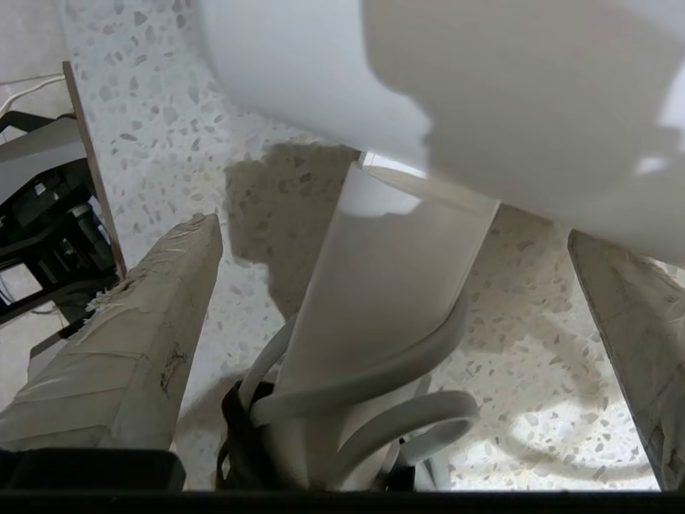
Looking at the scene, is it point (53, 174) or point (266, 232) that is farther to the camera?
point (53, 174)

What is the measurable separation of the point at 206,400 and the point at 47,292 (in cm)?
83.9

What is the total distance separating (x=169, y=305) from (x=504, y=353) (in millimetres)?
114

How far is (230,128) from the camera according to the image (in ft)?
0.519

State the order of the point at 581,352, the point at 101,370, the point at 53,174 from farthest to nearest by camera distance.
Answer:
the point at 53,174 → the point at 581,352 → the point at 101,370

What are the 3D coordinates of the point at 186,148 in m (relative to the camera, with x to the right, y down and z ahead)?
(-0.054, -0.037, 0.163)

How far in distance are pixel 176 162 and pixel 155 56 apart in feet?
0.114

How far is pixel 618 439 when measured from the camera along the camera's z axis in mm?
160

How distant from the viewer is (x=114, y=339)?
8.3 cm

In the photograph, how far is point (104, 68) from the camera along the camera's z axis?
0.159 metres

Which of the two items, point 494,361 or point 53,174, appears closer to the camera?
point 494,361

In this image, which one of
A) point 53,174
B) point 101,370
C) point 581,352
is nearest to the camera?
point 101,370

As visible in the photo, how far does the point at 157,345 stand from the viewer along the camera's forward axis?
8.5 centimetres

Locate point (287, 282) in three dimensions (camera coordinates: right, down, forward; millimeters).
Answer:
(-20, 9, 170)

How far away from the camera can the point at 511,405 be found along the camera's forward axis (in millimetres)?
164

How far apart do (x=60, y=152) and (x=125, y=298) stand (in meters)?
0.847

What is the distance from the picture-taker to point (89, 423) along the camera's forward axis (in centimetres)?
6.8

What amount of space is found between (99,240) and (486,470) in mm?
872

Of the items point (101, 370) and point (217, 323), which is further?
point (217, 323)

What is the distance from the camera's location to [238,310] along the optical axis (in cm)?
17.7

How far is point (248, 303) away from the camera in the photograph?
0.175 metres

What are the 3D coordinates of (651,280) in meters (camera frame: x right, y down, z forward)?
(0.064, 0.005, 0.094)

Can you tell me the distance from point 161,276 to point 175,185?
0.254 feet
